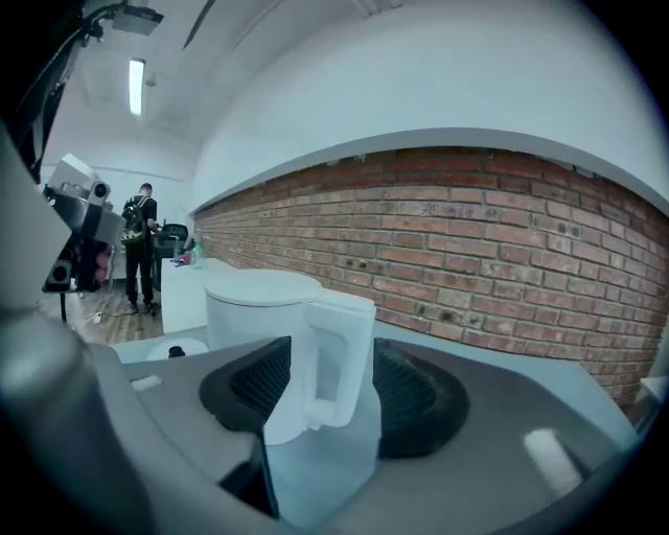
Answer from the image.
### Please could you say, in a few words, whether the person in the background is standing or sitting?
Standing upright

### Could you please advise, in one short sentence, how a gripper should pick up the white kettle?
Grip it firmly by its handle and keep it level in case there is liquid inside.

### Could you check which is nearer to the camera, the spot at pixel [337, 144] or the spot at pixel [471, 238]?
The spot at pixel [471, 238] is nearer the lens.

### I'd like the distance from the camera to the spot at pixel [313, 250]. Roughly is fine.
The depth is 0.76 m.

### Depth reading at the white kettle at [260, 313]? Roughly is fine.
The white kettle at [260, 313] sits about 0.11 m away.

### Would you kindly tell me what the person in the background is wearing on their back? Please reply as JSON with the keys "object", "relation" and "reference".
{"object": "backpack", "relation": "on", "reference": "the person's back"}

